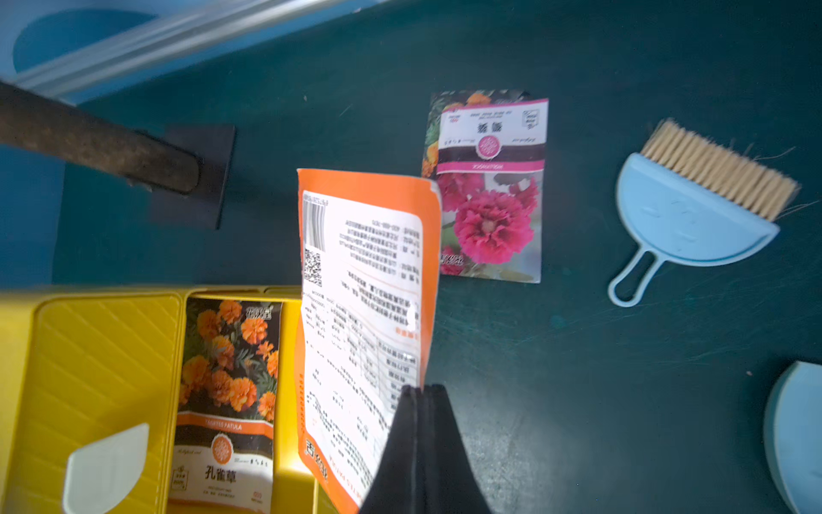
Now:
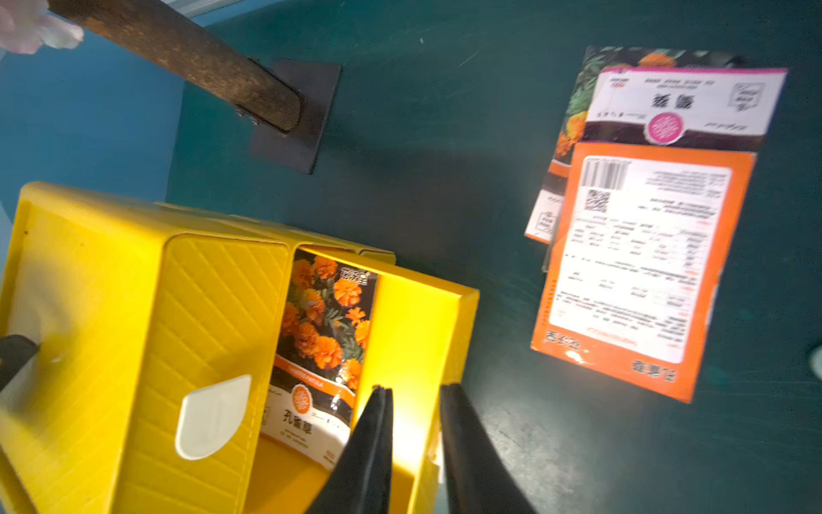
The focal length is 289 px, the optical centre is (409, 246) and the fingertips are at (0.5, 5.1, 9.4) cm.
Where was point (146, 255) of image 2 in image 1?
[14, 324]
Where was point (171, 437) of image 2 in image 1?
[57, 502]
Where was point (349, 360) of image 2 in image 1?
[265, 394]
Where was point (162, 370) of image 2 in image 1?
[42, 434]
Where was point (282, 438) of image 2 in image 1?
[206, 497]
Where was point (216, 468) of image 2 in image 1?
out of view
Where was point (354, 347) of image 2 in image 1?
[268, 380]
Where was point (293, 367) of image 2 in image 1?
[210, 419]
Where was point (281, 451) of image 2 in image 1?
[205, 511]
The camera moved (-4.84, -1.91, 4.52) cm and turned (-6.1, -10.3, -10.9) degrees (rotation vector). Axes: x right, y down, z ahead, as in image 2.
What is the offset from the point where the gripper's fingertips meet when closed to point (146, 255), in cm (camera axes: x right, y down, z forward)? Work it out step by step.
Same point in image 1: (14, 324)
Lens distortion: small, but non-square pixels can throw off triangulation
Estimated depth ~ 13.7 cm
Right of the camera = (x - centre x) * depth / focal length = (146 - 409) * 13.7 / 289 = -12.5 cm
Down from the camera = (y - centre y) * depth / focal length = (255 - 246) * 13.7 / 289 = 0.4 cm
Offset = (right, down, depth) - fingertips = (-12.5, 0.4, 13.7) - (0.5, 5.1, 9.4) = (-13.0, -4.7, 4.3) cm
Would the fingertips close on that exact spot? no
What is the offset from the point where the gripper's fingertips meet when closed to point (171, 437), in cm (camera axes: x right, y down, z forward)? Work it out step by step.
Same point in image 1: (57, 502)
Lens distortion: small
Without the rotation = (57, 502) rotated by (6.1, 10.3, 10.9) degrees = (152, 366)
Shift in y = 366 - 437 = -71 px
Pixels from centre = 366 - 246 = 120 px
Depth = (focal length * move down - pixels from centre * move ahead) / shift = (289 * (-1.91) - 120 * 4.52) / (-71) = (-551.99 - 542.4) / (-71) = -1094.39 / (-71) = 15.4 cm
Right of the camera ~ -12.8 cm
Down from the camera ~ 9.6 cm
Offset = (right, down, depth) - fingertips = (-12.8, 9.6, 15.4) - (0.5, 5.1, 9.4) = (-13.3, 4.5, 6.0) cm
Would the fingertips close on that exact spot? no
